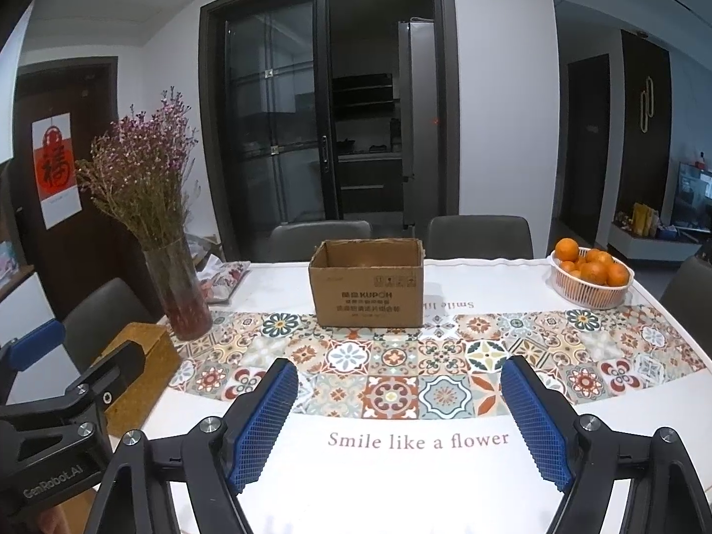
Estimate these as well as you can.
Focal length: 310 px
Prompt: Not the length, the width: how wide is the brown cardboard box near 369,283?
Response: About 22.9 cm

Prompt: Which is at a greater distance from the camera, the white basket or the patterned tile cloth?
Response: The white basket

